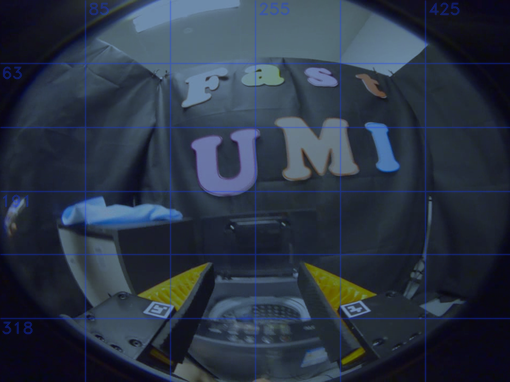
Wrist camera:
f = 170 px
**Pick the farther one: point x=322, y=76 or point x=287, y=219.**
I think point x=322, y=76.

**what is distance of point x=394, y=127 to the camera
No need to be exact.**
Point x=394, y=127 sits about 62 cm away.

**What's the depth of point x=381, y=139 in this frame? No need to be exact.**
It's roughly 63 cm from the lens.

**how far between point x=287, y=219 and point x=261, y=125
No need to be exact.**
~46 cm

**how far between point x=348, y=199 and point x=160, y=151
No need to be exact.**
I'd say 89 cm.

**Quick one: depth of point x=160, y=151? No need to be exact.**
It's 76 cm away.

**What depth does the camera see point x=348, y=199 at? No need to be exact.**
Maybe 62 cm.

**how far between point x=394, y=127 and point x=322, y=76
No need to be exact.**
Estimated: 49 cm.

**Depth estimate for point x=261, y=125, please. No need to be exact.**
Around 68 cm.

